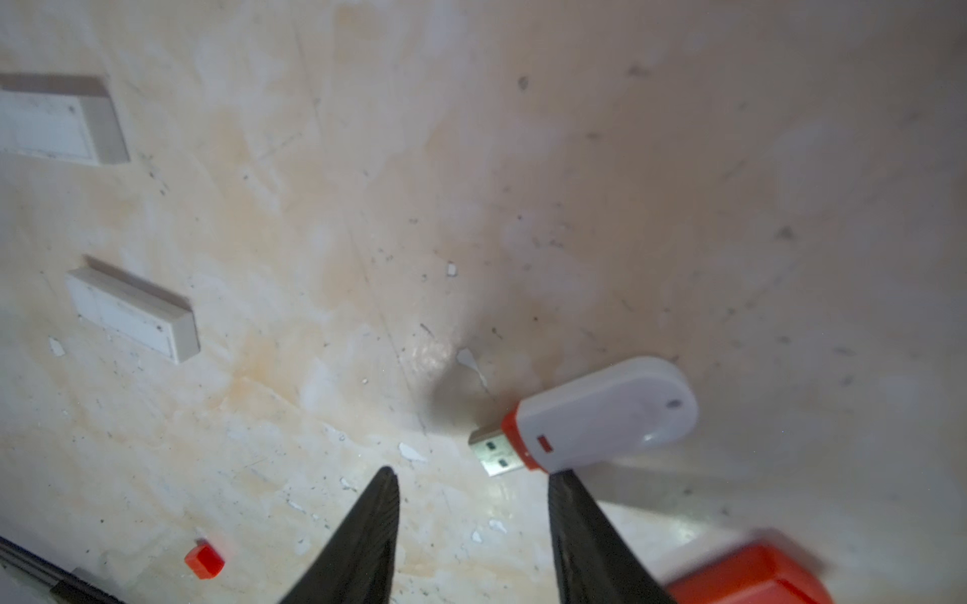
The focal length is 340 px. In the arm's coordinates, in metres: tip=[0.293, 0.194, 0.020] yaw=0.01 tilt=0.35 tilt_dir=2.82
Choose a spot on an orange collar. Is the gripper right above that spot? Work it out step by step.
Orange collar: pixel (517, 442)
Going straight down, the gripper lands at: (484, 458)
Offset right in the image: about 0.011 m
Offset up in the image: about 0.012 m
Image right, in the arm's axes = (cos(yaw), sin(yaw)) = (cos(0.01), sin(0.01)) = (1.000, 0.010)
Image up, in the arm's axes = (-sin(yaw), cos(yaw)) = (-0.010, 1.000)
Move = offset right * image right + offset up * image up = 0.011 * (1.000, 0.010) + 0.012 * (-0.010, 1.000) = (0.011, 0.012) m
Target = tip + move = (0.293, 0.194) + (0.011, 0.012) = (0.304, 0.206) m
Distance to move = sqrt(0.011^2 + 0.012^2) = 0.016 m
Lined up (within 0.02 m)? 0.016 < 0.02, so yes
